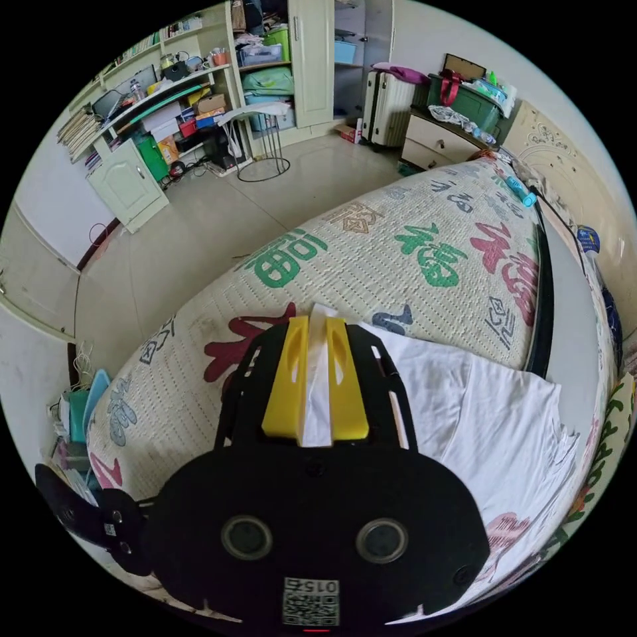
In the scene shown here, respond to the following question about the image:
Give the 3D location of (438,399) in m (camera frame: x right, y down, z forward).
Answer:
(0.137, 0.086, 0.179)

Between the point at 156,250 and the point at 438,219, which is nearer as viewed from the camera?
the point at 438,219

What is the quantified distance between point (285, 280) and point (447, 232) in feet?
1.018

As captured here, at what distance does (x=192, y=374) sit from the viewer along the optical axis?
0.636 ft

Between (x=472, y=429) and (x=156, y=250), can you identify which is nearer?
(x=472, y=429)

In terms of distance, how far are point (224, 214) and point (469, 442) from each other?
160.1cm

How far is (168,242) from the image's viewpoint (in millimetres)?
1074

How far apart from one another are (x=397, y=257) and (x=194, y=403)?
33.2cm

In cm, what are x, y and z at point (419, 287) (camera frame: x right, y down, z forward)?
(13.6, -4.9, 23.3)

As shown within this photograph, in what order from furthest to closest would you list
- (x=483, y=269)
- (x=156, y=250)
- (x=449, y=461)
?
1. (x=156, y=250)
2. (x=483, y=269)
3. (x=449, y=461)

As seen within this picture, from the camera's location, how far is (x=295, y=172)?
129.3 cm

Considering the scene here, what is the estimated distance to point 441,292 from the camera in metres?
0.230

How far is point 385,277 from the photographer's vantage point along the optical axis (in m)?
0.239

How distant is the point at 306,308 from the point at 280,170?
1.764 m

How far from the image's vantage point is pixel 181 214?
1.186 m

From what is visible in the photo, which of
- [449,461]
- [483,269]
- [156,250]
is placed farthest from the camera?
[156,250]

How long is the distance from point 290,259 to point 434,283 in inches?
8.14

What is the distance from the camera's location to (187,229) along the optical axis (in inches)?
43.46

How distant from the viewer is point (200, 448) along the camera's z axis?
16.4cm

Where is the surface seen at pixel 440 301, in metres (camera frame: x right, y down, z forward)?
(0.165, -0.030, 0.224)

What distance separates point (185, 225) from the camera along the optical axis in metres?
1.126

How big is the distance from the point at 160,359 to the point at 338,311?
24.9 centimetres

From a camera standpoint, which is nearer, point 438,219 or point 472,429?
point 472,429
